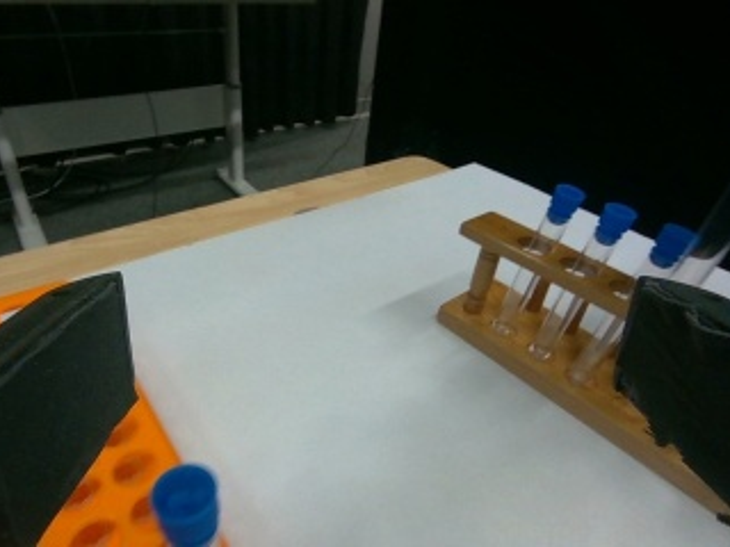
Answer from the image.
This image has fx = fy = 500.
Where along the depth axis is pixel x=23, y=356, counting from the camera (centimetres)? Leave out the unit. -> 5.8
closer to camera: pixel x=692, y=422 or pixel x=548, y=320? -> pixel x=692, y=422
Say whether pixel x=286, y=176 is located less than 400 cm from the camera that shot this. -> Yes.
What's the as-the-crow-flies distance from pixel x=23, y=356 to pixel x=548, y=320 (centimetres)? Leave out the unit. -> 31.7
